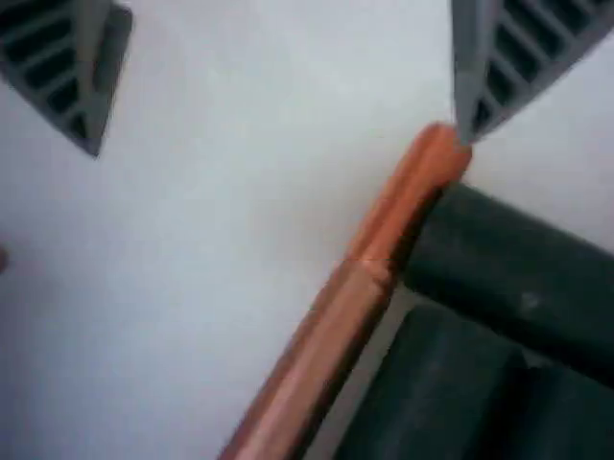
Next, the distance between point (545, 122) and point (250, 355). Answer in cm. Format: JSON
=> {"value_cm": 13.0}
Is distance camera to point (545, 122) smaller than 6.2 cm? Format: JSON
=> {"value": false}
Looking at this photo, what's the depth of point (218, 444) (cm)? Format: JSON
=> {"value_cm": 19.0}
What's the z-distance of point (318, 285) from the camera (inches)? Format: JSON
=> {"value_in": 6.2}
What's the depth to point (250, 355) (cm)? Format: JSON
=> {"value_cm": 17.1}
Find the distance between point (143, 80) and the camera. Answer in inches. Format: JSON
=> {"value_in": 5.2}
